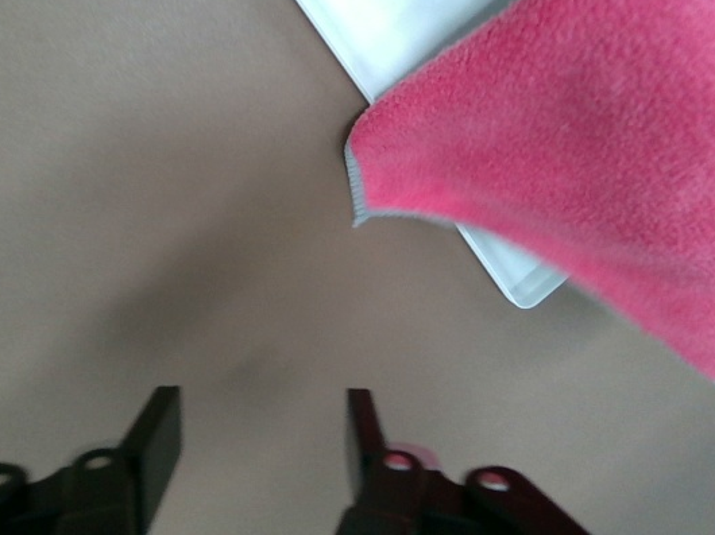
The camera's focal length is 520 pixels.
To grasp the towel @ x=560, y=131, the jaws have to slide right.
